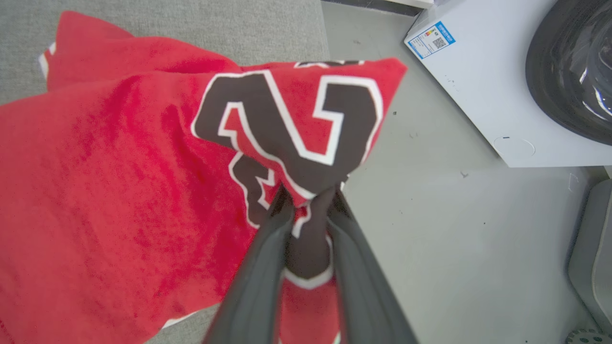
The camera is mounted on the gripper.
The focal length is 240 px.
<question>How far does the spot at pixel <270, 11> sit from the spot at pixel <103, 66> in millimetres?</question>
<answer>122</answer>
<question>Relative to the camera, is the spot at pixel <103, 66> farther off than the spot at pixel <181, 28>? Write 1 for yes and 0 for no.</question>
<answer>0</answer>
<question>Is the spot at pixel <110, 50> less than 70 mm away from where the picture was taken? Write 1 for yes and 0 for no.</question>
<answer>0</answer>
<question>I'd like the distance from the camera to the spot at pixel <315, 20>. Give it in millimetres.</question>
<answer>200</answer>
